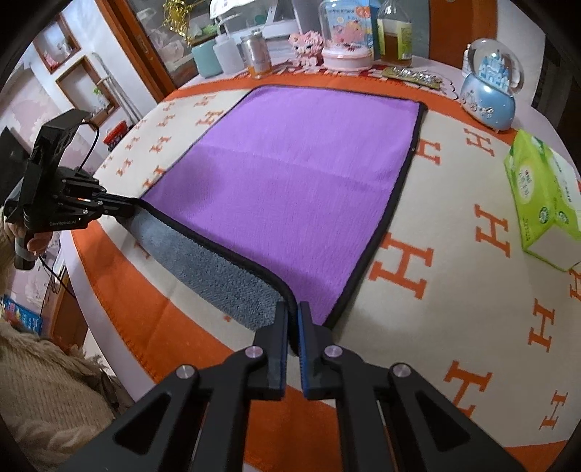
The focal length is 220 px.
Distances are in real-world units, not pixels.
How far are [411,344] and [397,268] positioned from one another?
5.9 cm

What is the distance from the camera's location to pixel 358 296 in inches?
6.16

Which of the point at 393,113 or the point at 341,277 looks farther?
the point at 393,113

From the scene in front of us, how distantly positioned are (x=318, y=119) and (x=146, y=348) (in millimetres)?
331

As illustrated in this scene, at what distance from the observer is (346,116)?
24.3cm

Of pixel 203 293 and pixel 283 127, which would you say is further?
pixel 283 127

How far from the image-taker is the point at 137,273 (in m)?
0.21

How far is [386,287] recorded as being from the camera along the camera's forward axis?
0.506 feet

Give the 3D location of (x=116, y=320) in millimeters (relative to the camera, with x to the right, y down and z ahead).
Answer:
(-208, 83, 193)

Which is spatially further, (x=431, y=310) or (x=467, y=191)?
(x=467, y=191)

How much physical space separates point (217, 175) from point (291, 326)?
8.06 inches

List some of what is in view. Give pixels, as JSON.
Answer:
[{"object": "pink box", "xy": [345, 58]}, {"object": "green tissue pack", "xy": [545, 196]}, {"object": "blue snow globe", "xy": [490, 94]}]

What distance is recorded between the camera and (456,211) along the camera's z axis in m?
0.17

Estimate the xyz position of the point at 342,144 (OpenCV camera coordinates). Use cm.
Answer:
(5.6, -11.6, 22.1)

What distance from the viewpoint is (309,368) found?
2.77 inches

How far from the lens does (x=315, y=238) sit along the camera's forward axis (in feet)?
0.59

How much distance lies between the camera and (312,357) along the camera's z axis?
0.07 m

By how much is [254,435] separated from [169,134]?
0.49m
